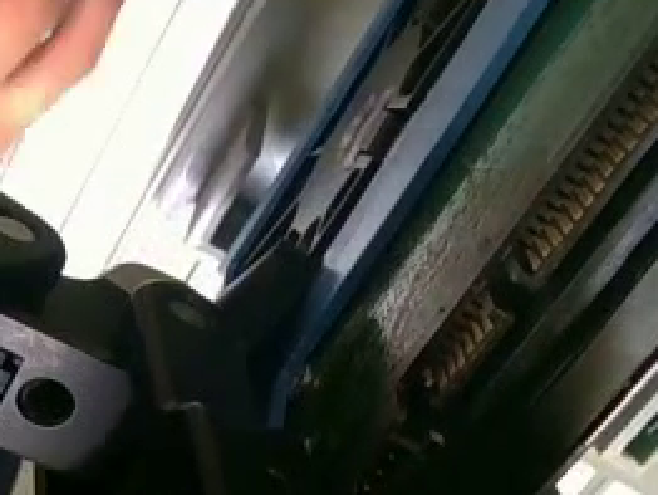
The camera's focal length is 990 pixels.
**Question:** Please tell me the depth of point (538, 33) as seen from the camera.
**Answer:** Around 117 millimetres.

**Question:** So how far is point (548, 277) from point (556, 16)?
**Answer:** Around 32 millimetres.

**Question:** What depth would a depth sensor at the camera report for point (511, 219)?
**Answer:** Around 104 millimetres.

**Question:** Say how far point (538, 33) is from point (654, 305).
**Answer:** Around 36 millimetres.

